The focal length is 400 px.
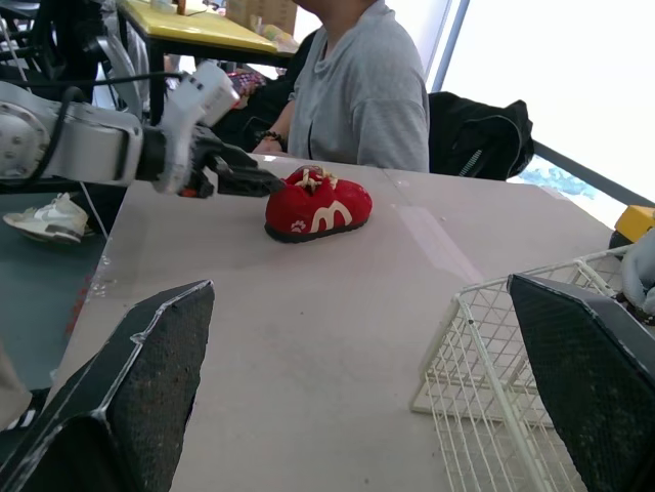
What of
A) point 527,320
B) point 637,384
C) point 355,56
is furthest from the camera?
point 355,56

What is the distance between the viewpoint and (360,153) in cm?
82.6

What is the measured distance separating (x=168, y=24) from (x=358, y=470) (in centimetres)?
128.9

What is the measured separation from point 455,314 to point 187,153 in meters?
0.263

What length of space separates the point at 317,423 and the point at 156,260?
218 mm

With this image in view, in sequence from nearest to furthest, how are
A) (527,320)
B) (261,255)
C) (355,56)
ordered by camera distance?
(527,320) < (261,255) < (355,56)

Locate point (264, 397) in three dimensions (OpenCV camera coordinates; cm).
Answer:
(-4.5, 10.7, 28.5)

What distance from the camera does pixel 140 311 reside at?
2.99 inches

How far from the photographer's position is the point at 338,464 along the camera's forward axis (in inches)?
10.07

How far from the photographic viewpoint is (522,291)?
9.6 centimetres

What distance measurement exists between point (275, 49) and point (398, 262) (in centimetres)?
100.4

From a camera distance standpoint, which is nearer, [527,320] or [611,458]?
[611,458]

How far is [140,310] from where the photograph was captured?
7.6 centimetres

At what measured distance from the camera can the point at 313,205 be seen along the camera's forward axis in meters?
0.441

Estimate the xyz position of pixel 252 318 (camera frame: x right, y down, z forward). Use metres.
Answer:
(-0.064, 0.062, 0.346)

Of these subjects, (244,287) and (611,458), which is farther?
(244,287)

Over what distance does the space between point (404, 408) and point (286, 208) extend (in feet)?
0.772

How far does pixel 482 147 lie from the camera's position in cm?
87.4

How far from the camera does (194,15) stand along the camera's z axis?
55.31 inches

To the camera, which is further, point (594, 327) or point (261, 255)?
point (261, 255)

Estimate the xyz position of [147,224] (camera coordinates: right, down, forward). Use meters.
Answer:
(-0.190, -0.022, 0.427)

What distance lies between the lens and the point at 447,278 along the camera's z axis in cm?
45.9

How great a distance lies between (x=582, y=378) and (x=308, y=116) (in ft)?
2.852
